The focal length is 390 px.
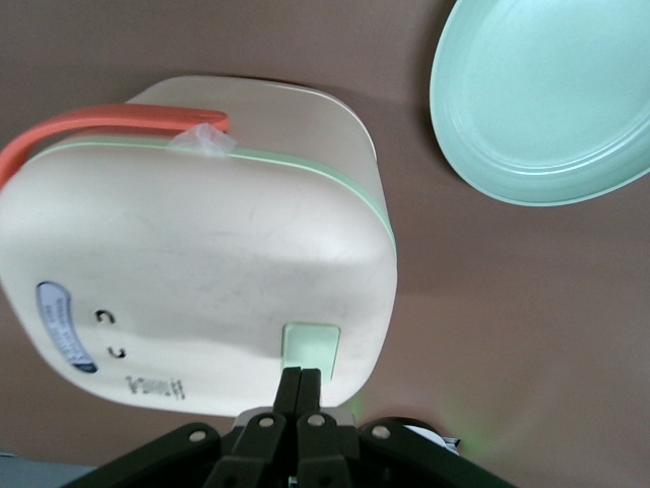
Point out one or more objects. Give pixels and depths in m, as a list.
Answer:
- pale green button [310, 351]: 0.184 m

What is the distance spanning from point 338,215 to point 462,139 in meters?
0.18

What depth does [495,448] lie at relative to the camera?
58.9cm

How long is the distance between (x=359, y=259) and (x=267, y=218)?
0.04 meters

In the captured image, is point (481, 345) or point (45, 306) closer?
point (45, 306)

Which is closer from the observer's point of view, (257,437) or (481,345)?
(257,437)

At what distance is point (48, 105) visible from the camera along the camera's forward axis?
305 millimetres

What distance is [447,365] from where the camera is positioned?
1.558ft

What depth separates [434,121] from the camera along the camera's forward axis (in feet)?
0.91

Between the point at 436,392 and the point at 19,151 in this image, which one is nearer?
the point at 19,151

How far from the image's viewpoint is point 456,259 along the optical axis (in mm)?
378

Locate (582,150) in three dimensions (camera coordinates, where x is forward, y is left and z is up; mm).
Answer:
(303, -198, 73)

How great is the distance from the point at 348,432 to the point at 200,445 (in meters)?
0.04

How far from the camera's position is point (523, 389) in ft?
1.63

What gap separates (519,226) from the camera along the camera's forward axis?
0.35 meters

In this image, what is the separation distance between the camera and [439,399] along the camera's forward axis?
0.52 meters

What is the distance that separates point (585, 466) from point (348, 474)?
2.382ft

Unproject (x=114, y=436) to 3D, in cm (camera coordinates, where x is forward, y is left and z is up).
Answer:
(61.6, 34.2, -30.5)
